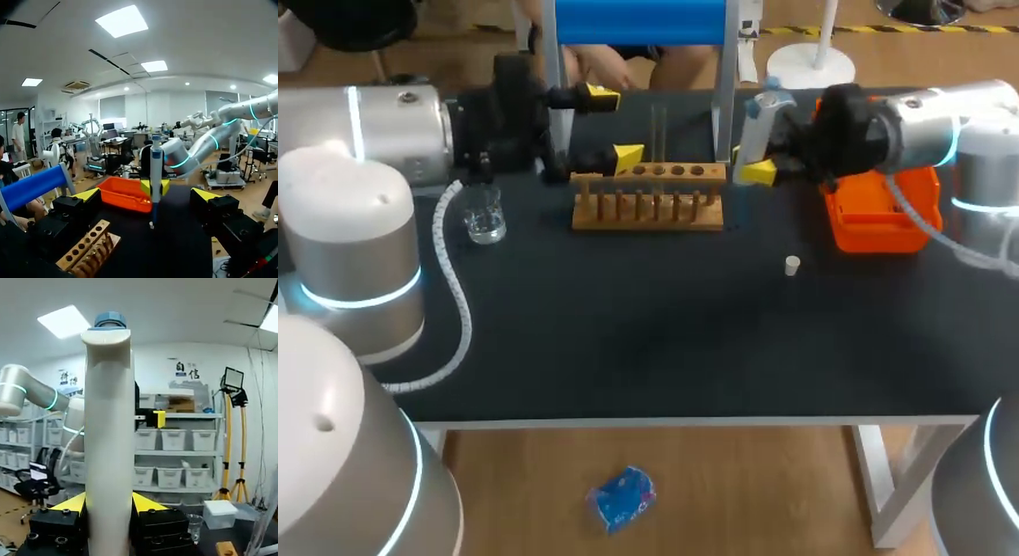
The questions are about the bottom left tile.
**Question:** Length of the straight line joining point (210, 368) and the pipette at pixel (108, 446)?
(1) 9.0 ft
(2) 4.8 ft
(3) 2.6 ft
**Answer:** (1)

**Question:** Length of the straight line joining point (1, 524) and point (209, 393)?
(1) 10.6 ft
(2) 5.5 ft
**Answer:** (1)

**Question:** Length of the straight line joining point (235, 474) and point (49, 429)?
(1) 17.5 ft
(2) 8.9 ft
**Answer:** (2)

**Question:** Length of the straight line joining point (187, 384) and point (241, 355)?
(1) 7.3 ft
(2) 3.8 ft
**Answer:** (2)

